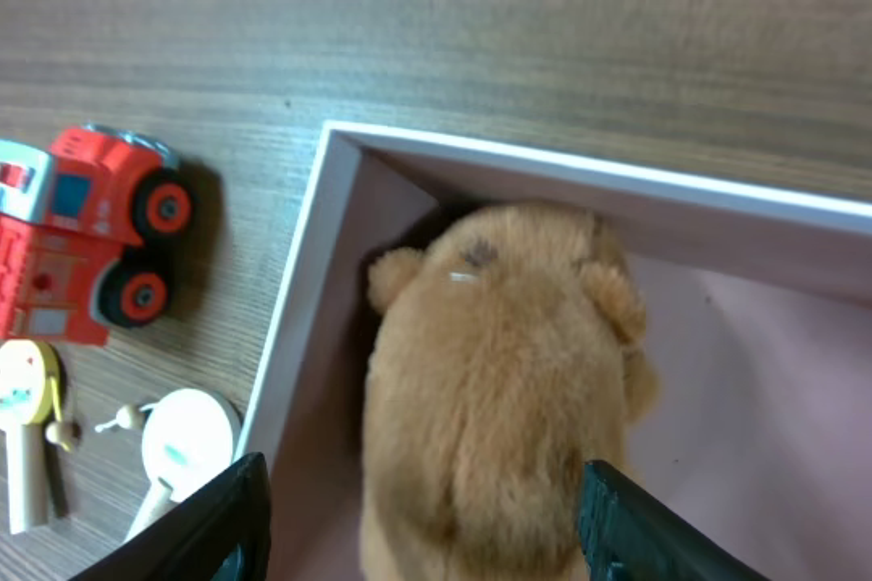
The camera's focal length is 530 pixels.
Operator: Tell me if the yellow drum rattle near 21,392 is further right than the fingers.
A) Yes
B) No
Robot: B) No
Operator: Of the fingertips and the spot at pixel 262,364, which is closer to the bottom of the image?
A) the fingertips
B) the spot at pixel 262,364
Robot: A) the fingertips
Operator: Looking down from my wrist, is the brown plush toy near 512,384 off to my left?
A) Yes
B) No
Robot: B) No
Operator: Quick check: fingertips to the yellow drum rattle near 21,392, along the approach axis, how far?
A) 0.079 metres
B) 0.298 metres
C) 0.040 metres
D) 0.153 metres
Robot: D) 0.153 metres
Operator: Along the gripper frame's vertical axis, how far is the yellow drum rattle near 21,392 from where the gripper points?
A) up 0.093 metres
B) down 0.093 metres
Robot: B) down 0.093 metres
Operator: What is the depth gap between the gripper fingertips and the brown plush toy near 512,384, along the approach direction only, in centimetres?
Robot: 2.0 centimetres
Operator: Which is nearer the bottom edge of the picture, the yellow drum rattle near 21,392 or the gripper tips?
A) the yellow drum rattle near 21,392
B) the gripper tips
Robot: B) the gripper tips
